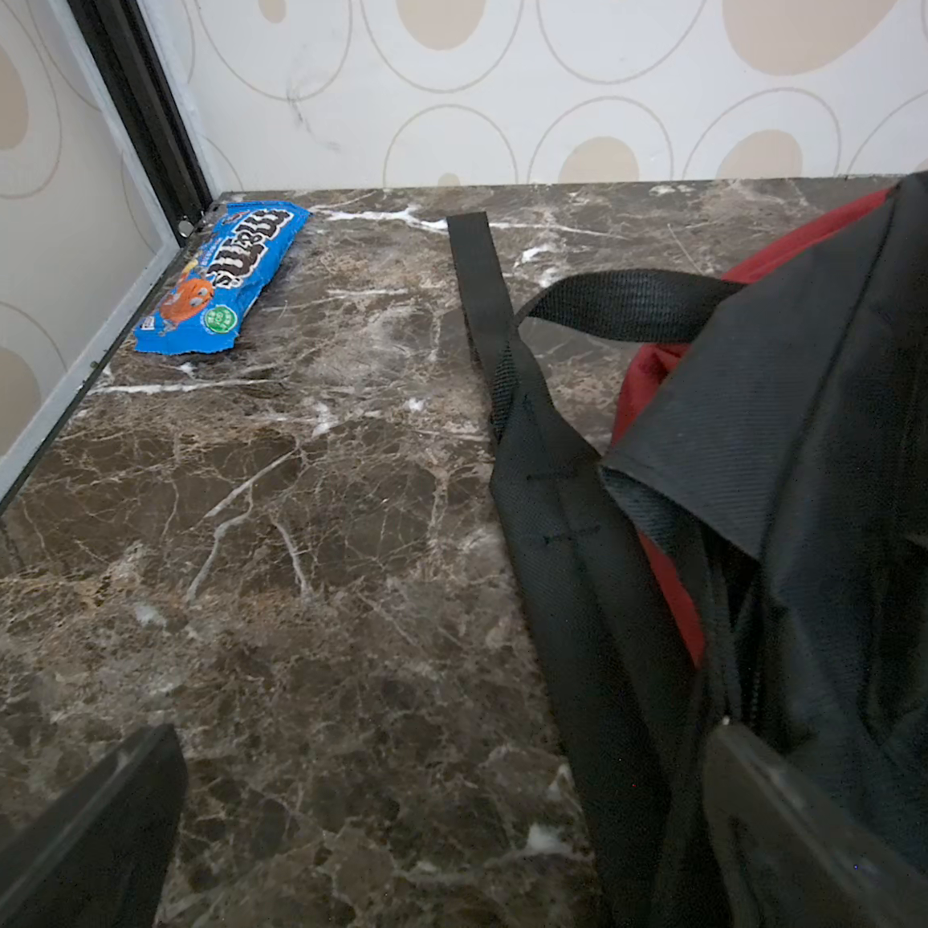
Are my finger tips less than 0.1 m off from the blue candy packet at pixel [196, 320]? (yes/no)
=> No
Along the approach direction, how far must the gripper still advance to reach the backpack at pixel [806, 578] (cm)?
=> 3.7 cm
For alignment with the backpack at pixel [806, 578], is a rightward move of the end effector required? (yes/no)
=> Yes
